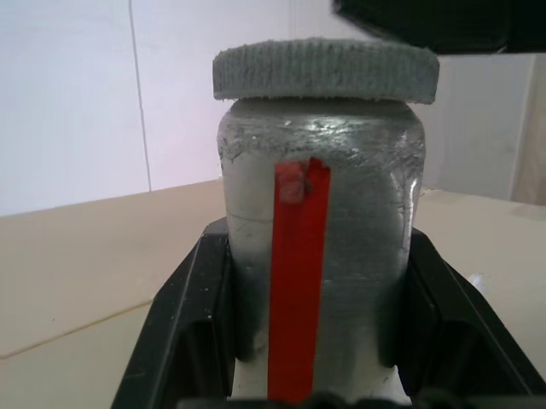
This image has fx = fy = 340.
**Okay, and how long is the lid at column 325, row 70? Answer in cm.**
4.3 centimetres

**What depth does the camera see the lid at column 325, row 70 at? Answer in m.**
0.056 metres

